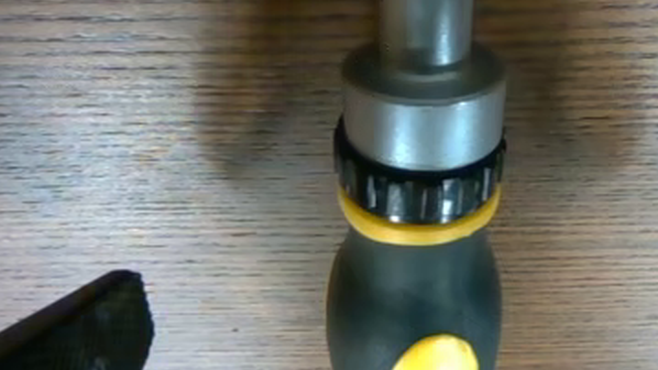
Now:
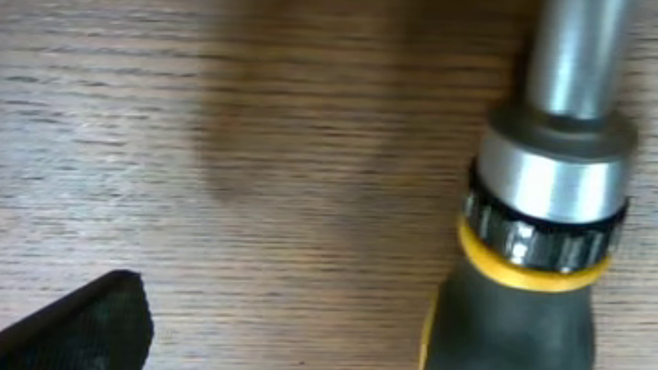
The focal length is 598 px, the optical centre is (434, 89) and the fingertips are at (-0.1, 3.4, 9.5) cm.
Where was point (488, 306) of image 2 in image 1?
[371, 266]
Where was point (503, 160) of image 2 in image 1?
[358, 111]
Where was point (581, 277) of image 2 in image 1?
[459, 227]
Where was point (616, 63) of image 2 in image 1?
out of view
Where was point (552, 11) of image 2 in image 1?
out of view
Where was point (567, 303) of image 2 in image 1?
[451, 255]
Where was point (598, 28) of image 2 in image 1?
out of view
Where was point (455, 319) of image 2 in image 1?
[348, 282]
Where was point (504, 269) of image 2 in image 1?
[377, 226]
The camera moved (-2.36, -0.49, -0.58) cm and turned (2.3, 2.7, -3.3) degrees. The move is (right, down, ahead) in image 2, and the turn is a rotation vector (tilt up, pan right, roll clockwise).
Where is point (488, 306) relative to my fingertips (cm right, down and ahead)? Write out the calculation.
Match in image 1: (371, 266)
Lens distortion: small
Corrected for the turn = (371, 266) rotated by (-2.3, -2.7, 3.3) degrees = (330, 289)
Disparity in x = 330 - 488 = -158 px
Pixels from centre = 330 - 434 = -104 px
Depth = (focal length * move right - pixels from centre * move ahead) / disparity = (598 * (-2.36) - (-104) * (-0.58)) / (-158) = (-1411.28 - 60.32) / (-158) = -1471.6 / (-158) = 9.3 cm
Right of the camera = (x - centre x) * depth / focal length = (488 - 434) * 9.3 / 598 = 0.8 cm
Down from the camera = (y - centre y) * depth / focal length = (306 - 89) * 9.3 / 598 = 3.4 cm
From the fingertips = (right, down, depth) - fingertips = (0.8, 3.4, 9.3) - (-0.1, 3.4, 9.5) = (0.9, 0.0, -0.2) cm
Would closing now pinch that exact spot? yes
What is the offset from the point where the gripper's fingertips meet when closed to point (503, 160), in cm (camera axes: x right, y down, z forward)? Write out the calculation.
Match in image 1: (358, 111)
Lens distortion: small
Corrected for the turn = (358, 111) rotated by (-2.3, -2.7, 3.3) degrees = (327, 130)
Disparity in x = 327 - 503 = -176 px
Pixels from centre = 327 - 434 = -107 px
Depth = (focal length * move right - pixels from centre * move ahead) / disparity = (598 * (-2.36) - (-107) * (-0.58)) / (-176) = (-1411.28 - 62.06) / (-176) = -1473.34 / (-176) = 8.4 cm
Right of the camera = (x - centre x) * depth / focal length = (503 - 434) * 8.4 / 598 = 1.0 cm
Down from the camera = (y - centre y) * depth / focal length = (160 - 89) * 8.4 / 598 = 1.0 cm
From the fingertips = (right, down, depth) - fingertips = (1.0, 1.0, 8.4) - (-0.1, 3.4, 9.5) = (1.1, -2.4, -1.1) cm
Would closing now pinch that exact spot? no
